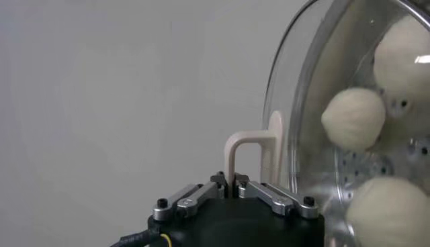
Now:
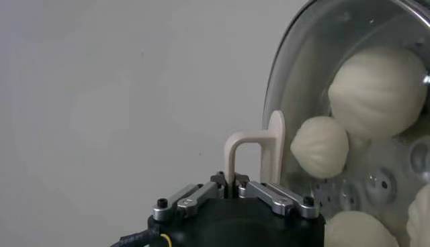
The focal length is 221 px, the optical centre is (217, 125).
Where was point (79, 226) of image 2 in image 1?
[101, 191]
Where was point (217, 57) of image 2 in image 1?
[246, 33]
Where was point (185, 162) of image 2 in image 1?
[206, 137]
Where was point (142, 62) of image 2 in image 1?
[171, 34]
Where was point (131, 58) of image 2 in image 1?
[160, 30]
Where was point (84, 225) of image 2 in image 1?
[106, 190]
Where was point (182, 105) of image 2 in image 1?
[207, 80]
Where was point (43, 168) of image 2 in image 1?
[70, 132]
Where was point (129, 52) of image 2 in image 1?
[159, 24]
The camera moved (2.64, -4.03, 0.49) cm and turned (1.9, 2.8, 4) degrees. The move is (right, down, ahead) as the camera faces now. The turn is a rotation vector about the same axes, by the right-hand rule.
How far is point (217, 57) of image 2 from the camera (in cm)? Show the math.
In image 1: (246, 33)
Lens distortion: small
Corrected for the turn = (246, 33) rotated by (-1.9, -2.8, -4) degrees = (229, 40)
Disparity in y = 40 - 57 = -17 px
Pixels from centre = 40 - 125 = -85 px
Depth = (focal length * move down - pixels from centre * move ahead) / disparity = (221 * (-4.03) - (-85) * 0.49) / (-17) = (-890.63 - (-41.65)) / (-17) = -848.98 / (-17) = 49.9 cm
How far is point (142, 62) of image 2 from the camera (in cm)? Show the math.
In image 1: (171, 34)
Lens distortion: small
Corrected for the turn = (171, 34) rotated by (-1.9, -2.8, -4) degrees = (154, 45)
Disparity in y = 45 - 62 = -17 px
Pixels from centre = 45 - 125 = -80 px
Depth = (focal length * move down - pixels from centre * move ahead) / disparity = (221 * (-4.03) - (-80) * 0.49) / (-17) = (-890.63 - (-39.2)) / (-17) = -851.43 / (-17) = 50.1 cm
